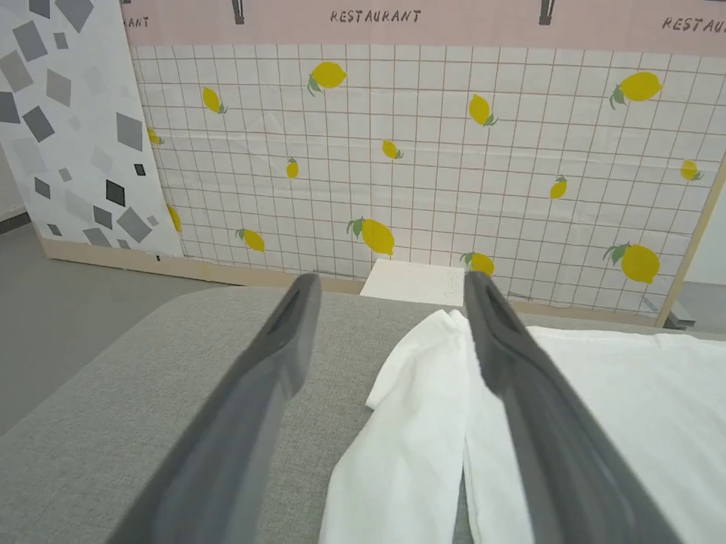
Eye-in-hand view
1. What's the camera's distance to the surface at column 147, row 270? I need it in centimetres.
Approximately 118.3 cm.
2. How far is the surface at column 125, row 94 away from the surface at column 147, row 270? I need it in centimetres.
Approximately 52.6 cm.
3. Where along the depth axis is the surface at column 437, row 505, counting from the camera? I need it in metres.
Approximately 0.207 m.
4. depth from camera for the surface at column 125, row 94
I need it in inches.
Approximately 35.0 in.
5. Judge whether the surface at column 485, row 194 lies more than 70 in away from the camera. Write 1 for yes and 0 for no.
0
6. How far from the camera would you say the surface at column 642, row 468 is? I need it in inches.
Approximately 8.6 in.
